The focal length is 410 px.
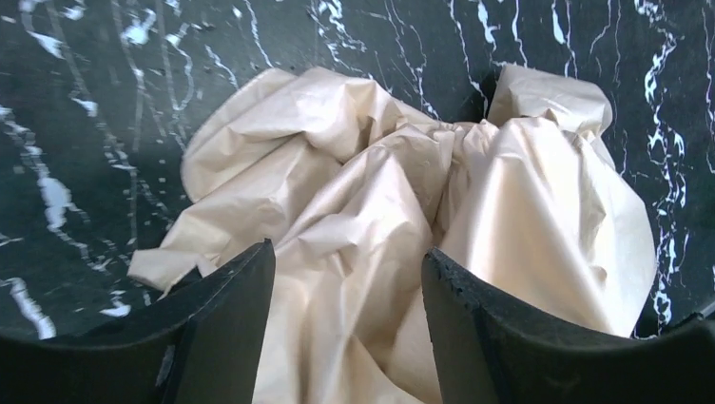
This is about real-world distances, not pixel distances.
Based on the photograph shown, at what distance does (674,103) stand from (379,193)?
0.371 meters

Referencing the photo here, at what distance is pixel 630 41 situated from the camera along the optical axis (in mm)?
364

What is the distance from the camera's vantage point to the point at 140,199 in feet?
0.756

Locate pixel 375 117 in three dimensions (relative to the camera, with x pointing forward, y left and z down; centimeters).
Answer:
(24.0, -1.0, -4.9)

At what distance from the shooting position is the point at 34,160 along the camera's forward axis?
0.209 m

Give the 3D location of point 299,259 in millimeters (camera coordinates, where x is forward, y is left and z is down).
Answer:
(187, 27, 26)

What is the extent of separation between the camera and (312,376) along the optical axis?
0.595ft

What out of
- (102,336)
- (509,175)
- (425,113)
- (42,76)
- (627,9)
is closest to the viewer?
(102,336)

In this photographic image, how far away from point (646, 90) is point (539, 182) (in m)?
0.298

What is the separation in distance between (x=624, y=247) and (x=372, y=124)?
6.38 inches

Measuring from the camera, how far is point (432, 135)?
0.209 m

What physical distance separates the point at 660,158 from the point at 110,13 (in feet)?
1.541

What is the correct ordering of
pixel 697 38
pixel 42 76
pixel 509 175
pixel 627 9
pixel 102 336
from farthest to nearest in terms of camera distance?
pixel 697 38, pixel 627 9, pixel 42 76, pixel 509 175, pixel 102 336

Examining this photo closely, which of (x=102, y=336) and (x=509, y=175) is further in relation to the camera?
(x=509, y=175)

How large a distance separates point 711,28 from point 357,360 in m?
0.478

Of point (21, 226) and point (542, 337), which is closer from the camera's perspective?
point (542, 337)

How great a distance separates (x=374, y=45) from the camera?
0.894ft

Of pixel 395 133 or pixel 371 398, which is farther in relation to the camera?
pixel 395 133

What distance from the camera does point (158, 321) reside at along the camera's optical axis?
0.076 metres

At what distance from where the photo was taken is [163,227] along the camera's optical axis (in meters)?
0.237

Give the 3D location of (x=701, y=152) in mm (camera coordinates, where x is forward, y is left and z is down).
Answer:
(425, -355, -51)

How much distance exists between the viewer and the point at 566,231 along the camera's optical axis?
17.2 centimetres

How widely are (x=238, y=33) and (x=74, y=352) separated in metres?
0.231
